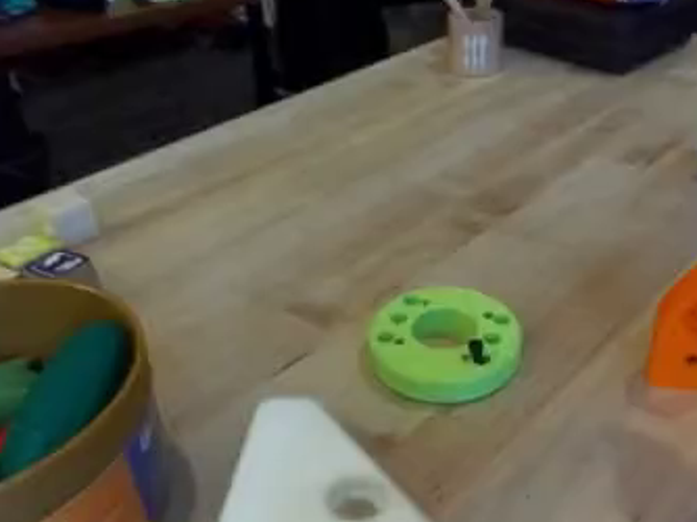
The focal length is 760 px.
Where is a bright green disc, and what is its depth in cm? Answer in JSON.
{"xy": [445, 333], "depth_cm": 46.9}
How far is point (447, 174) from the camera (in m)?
0.654
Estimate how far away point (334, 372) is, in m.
0.448
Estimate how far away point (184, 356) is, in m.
0.462
